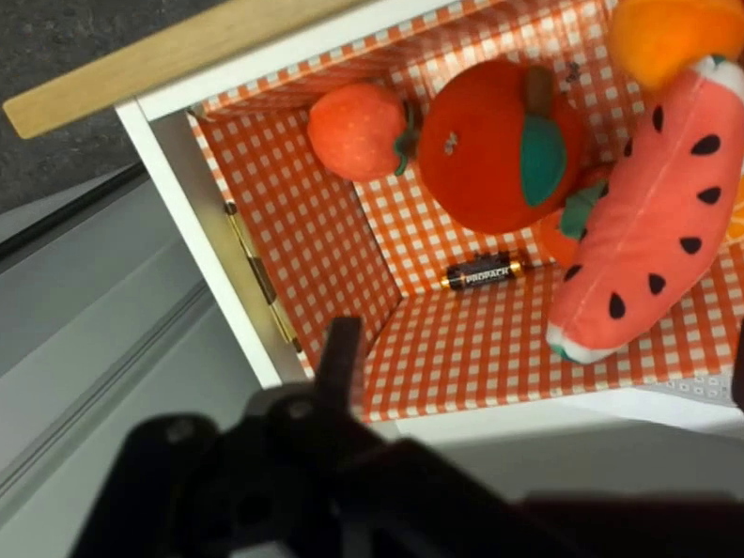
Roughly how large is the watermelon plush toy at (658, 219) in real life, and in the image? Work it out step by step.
True span: about 13.6 cm
Edges: (591, 361), (733, 64)
Apparent span = sqrt((733 - 591)^2 + (361 - 64)^2) = 329 px
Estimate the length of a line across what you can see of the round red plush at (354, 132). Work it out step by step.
True span: about 4.9 cm
Edges: (308, 132), (402, 132)
Apparent span = 402 - 308 = 94 px
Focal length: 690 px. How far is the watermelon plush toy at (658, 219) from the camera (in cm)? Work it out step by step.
Distance = focal length * true span / apparent span = 690 * 13.6 / 329 = 28.5 cm
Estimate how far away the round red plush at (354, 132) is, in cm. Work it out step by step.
Distance = focal length * true span / apparent span = 690 * 4.9 / 94 = 36.0 cm
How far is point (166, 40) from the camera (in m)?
0.271
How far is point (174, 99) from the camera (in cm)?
31.1
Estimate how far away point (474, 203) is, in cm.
33.1
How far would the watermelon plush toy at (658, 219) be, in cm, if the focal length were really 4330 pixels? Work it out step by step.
Distance = focal length * true span / apparent span = 4330 * 13.6 / 329 = 179.0 cm
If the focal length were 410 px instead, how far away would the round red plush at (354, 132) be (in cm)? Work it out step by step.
Distance = focal length * true span / apparent span = 410 * 4.9 / 94 = 21.4 cm
